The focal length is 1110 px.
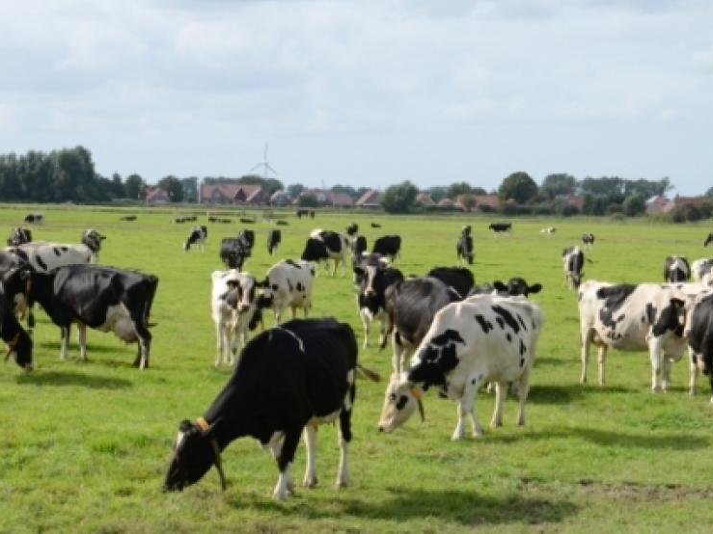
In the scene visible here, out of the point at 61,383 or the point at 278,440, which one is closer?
the point at 278,440

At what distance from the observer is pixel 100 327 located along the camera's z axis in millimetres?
19491

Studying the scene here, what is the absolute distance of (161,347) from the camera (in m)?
21.6

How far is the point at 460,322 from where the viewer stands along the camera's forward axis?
14.1 meters

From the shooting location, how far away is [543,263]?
1906 inches

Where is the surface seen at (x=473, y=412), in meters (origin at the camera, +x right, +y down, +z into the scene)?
(1.47, 1.83, 14.00)

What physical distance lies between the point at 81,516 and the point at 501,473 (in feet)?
14.8

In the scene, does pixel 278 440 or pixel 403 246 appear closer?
pixel 278 440

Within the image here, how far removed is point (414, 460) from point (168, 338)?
36.8 feet

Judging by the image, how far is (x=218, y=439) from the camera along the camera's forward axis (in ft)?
33.2

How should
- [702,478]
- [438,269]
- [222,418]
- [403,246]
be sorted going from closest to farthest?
1. [222,418]
2. [702,478]
3. [438,269]
4. [403,246]

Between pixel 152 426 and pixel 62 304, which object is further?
pixel 62 304

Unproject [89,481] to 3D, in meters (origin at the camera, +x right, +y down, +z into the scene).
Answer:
(-2.74, 2.20, 11.44)

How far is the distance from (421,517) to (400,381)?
2815 mm

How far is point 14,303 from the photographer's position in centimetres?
2087

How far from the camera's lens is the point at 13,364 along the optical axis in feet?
61.7

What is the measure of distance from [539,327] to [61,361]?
28.4 ft

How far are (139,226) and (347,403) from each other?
218 ft

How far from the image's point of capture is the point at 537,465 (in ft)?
41.2

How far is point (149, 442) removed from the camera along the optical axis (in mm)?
13028

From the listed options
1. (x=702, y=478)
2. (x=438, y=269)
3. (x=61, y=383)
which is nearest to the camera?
(x=702, y=478)

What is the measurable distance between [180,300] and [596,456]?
62.1ft

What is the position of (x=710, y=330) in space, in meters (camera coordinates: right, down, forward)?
(5.28, 0.94, 16.57)
